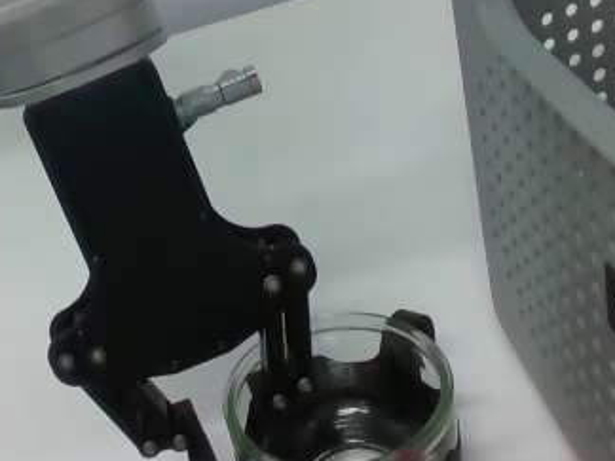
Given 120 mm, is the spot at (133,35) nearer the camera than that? no
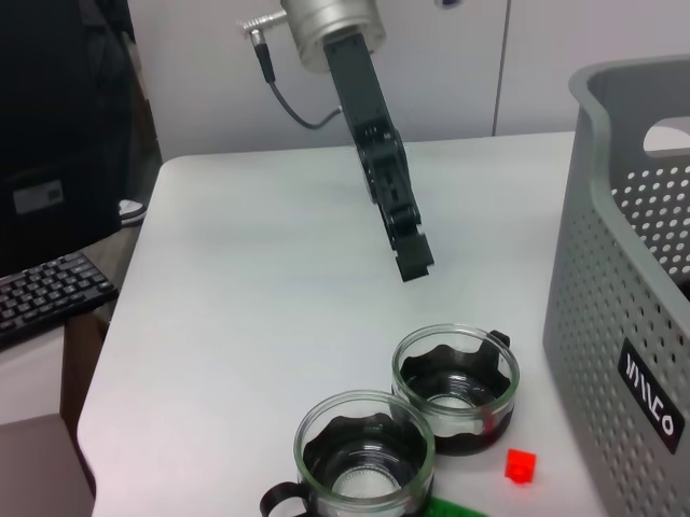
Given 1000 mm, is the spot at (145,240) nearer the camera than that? yes
